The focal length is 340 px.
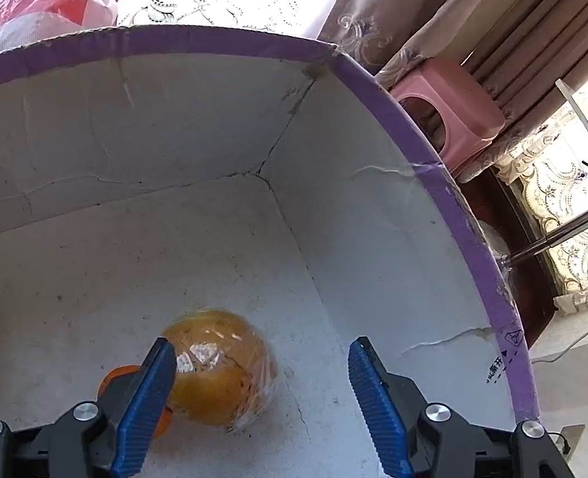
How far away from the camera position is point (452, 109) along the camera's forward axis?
76.9 cm

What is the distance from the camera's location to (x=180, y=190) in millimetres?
211

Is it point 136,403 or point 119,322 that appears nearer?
point 136,403

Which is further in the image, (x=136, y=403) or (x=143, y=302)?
(x=143, y=302)

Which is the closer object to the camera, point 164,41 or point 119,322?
point 164,41

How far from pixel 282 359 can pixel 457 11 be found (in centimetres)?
84.5

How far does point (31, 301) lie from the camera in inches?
5.77

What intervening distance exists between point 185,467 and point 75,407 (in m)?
0.110

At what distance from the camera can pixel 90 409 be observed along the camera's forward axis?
66mm

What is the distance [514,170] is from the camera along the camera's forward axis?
1.217 meters

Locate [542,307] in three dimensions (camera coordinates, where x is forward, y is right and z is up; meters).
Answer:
(1.265, 1.172, -0.289)

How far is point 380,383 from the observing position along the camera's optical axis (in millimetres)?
90

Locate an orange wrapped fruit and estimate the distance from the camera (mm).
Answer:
(221, 369), 139 mm

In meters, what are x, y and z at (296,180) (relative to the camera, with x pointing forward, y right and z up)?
(0.213, 0.002, 0.036)

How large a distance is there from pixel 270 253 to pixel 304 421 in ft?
0.350

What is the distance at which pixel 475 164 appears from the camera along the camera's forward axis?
1.191 m

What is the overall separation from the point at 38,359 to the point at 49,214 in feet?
0.282

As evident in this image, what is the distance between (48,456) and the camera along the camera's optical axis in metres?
0.053
